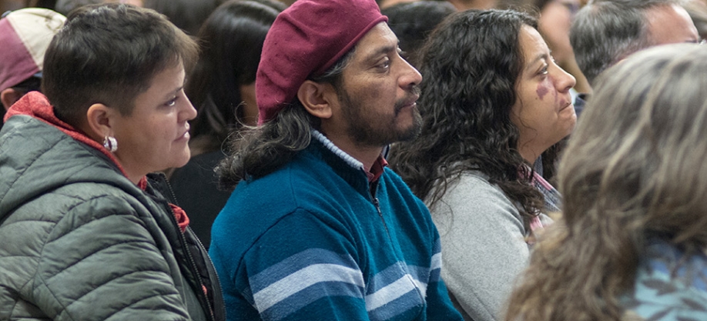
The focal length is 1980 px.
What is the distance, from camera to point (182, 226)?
4112 mm

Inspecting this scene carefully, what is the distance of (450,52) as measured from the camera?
5453 millimetres

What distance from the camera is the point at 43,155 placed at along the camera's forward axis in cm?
362

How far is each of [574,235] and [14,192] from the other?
1092 millimetres

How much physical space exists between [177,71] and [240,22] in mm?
2428

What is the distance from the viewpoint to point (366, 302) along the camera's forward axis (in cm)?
441

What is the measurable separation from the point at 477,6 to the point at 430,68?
6.08 m

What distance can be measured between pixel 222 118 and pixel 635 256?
11.8 feet

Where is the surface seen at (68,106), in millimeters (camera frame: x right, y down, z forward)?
(-557, -105, 3869)

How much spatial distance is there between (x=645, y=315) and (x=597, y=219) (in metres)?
0.19

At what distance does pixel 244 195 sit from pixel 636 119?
175cm

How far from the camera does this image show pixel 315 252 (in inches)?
164

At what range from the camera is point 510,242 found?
485 centimetres

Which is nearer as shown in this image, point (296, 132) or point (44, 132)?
point (44, 132)

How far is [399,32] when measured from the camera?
24.0 feet

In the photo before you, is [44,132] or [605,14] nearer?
[44,132]

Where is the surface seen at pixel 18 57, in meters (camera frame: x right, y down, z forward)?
(-0.99, -0.30, 5.83)

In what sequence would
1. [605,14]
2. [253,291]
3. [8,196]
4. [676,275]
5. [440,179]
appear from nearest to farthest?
[676,275] → [8,196] → [253,291] → [440,179] → [605,14]

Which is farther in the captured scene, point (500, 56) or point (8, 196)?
point (500, 56)

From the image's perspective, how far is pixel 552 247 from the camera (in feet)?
10.1

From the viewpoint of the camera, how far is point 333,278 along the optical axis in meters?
4.15

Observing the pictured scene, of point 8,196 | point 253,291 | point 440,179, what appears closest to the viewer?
point 8,196

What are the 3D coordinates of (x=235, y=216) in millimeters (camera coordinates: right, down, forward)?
(-263, 125, 4409)
